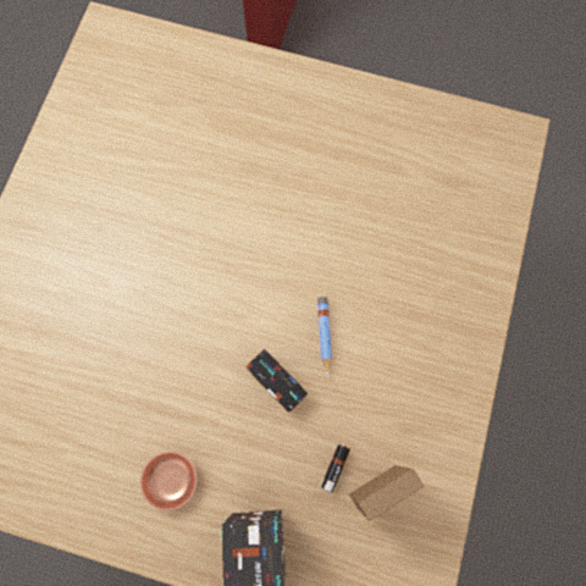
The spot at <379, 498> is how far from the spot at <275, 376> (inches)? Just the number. 9.6
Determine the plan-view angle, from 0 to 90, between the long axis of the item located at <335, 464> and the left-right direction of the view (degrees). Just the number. 66
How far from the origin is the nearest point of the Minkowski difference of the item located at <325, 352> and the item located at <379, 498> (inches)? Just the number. 6.6
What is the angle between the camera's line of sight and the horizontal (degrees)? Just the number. 75
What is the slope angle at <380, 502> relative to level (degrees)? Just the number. 0
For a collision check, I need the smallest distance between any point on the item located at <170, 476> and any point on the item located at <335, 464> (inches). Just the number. 7.3
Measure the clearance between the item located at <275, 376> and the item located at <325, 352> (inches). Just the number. 1.7
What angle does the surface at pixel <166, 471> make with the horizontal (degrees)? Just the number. 2
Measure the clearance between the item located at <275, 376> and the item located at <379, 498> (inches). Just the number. 6.0
